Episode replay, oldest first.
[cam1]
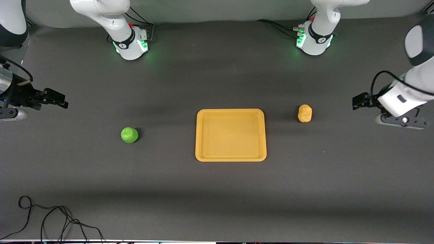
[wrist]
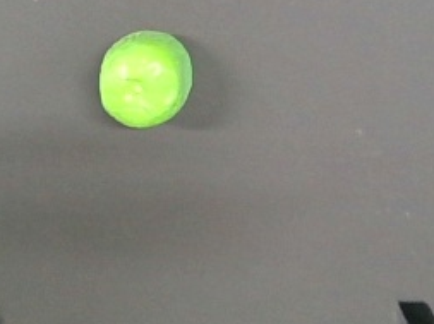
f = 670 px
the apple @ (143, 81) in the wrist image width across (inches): 2.9
